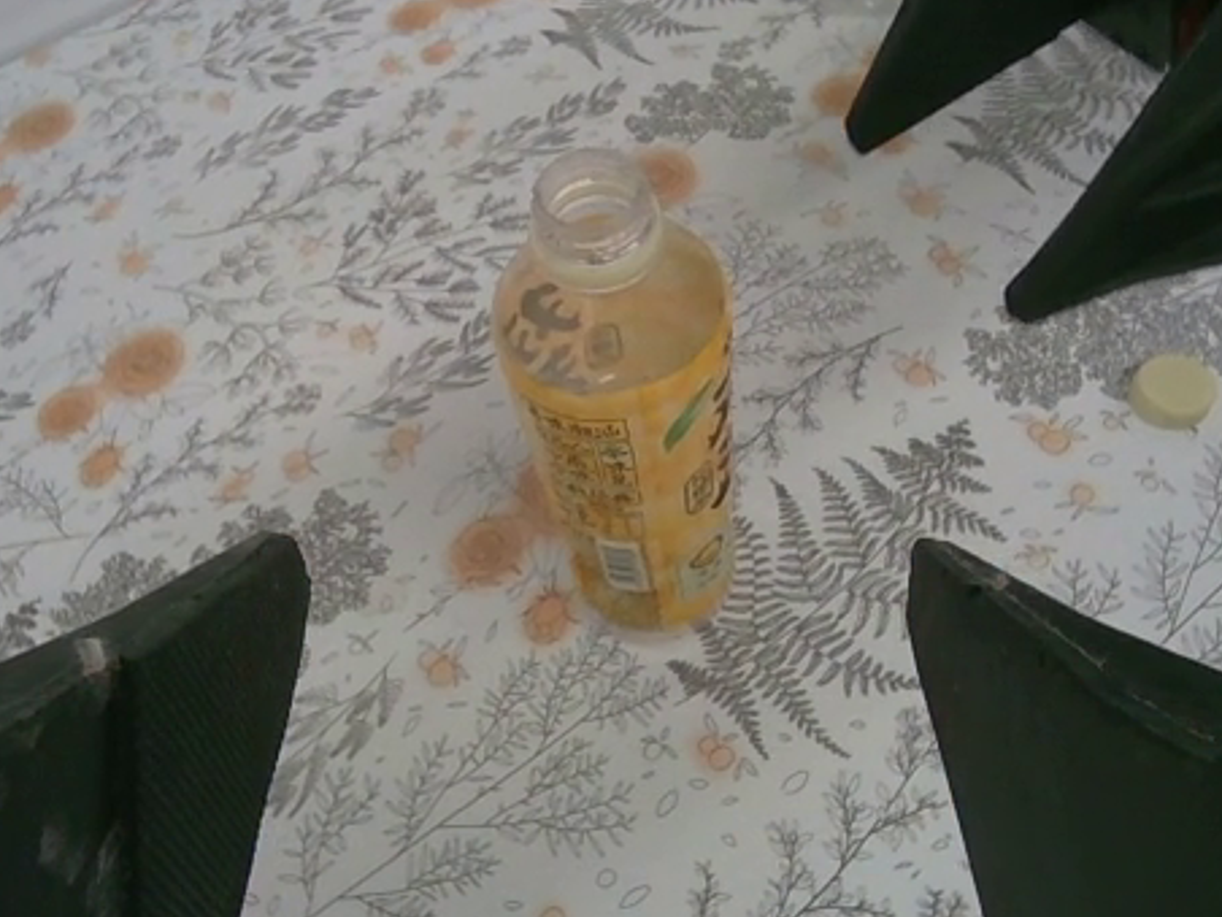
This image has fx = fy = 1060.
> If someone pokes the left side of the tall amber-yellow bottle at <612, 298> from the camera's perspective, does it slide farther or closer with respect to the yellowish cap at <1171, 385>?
Closer.
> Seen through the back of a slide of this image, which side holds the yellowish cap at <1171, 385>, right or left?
Left.
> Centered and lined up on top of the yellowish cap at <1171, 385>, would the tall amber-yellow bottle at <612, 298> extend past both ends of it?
Yes.
